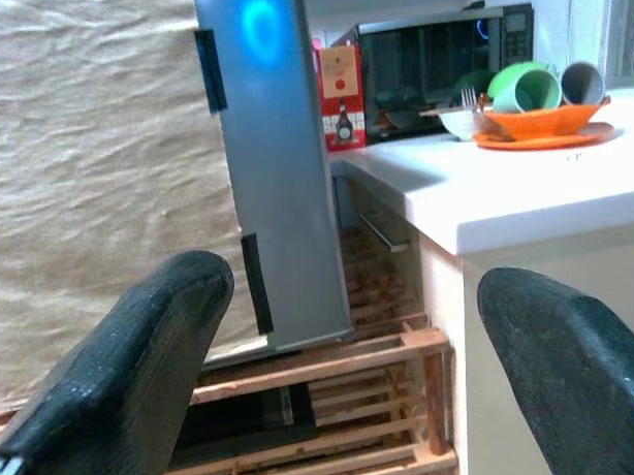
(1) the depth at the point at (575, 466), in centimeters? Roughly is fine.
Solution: About 7 centimeters from the camera.
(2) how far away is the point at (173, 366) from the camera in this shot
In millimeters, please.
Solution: Approximately 74 millimeters.
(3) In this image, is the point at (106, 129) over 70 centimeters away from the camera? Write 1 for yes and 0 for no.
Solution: 0
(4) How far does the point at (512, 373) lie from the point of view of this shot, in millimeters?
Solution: Estimated at 88 millimeters.
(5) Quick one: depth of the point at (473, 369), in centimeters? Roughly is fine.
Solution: 47 centimeters, roughly.
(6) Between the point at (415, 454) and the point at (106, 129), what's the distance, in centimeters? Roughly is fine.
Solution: Around 53 centimeters, point to point.
